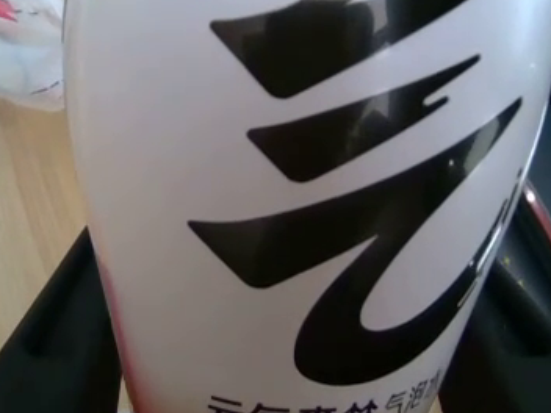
Determine the distance from pixel <212, 308> to pixel <421, 222>.
A) 5.0 centimeters B) 1.7 centimeters C) 8.7 centimeters D) 2.9 centimeters
-> D
From the camera, how far is pixel <201, 269>?
A) 9.1 centimeters B) 6.4 centimeters
-> B
Give me the direct distance from pixel <201, 269> to pixel <274, 343>.
-> 1.5 centimeters
What's the distance from my viewpoint to pixel <274, 343>?
A) 4.4 centimeters B) 2.8 centimeters C) 10.6 centimeters D) 6.8 centimeters
-> D
Work out which of pixel <61, 344> and pixel <25, 104> is closer to the camera.
A) pixel <61, 344> B) pixel <25, 104>
-> A
distance from pixel <61, 344> to pixel <102, 365>?
-> 0.7 centimeters
